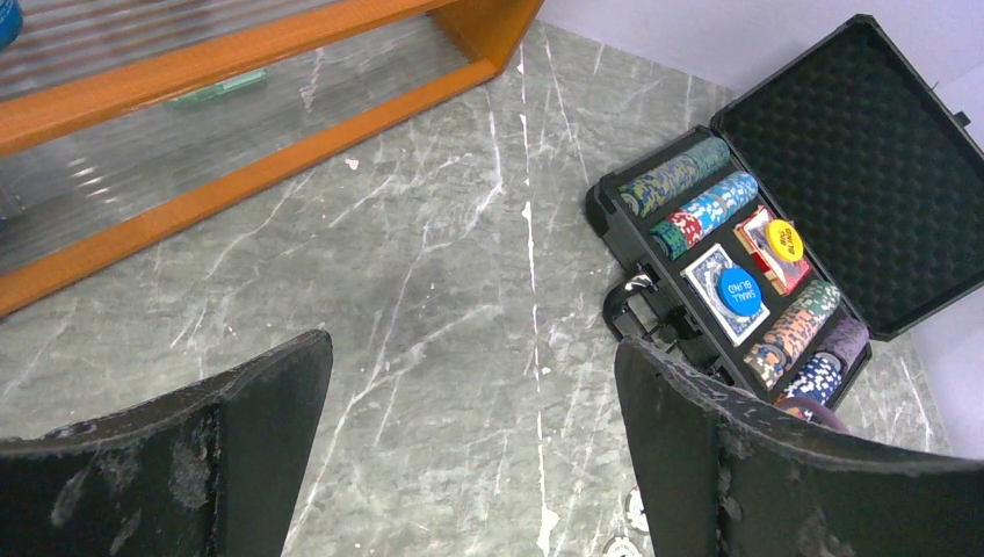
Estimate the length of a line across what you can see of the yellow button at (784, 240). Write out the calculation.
Physical size ~ 5.0 cm
Opposite edges: (770, 222), (799, 259)
Size in the image = sqrt((799 - 770)**2 + (259 - 222)**2) = 47 px
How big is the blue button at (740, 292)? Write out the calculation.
Physical size ~ 4.9 cm
Opposite edges: (722, 274), (757, 310)
Size in the image = sqrt((757 - 722)**2 + (310 - 274)**2) = 50 px
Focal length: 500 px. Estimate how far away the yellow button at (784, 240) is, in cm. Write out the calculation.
Distance = focal length * physical size / size in the image = 500 * 5.0 / 47 = 53.2 cm
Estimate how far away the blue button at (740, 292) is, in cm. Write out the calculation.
Distance = focal length * physical size / size in the image = 500 * 4.9 / 50 = 49.0 cm
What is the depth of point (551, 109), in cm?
58.4
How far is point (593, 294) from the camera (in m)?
0.512
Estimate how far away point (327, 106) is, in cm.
47.0
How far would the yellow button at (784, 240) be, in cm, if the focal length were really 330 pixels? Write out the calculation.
Distance = focal length * physical size / size in the image = 330 * 5.0 / 47 = 35.1 cm
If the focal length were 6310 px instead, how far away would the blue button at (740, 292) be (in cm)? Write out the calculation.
Distance = focal length * physical size / size in the image = 6310 * 4.9 / 50 = 618.4 cm
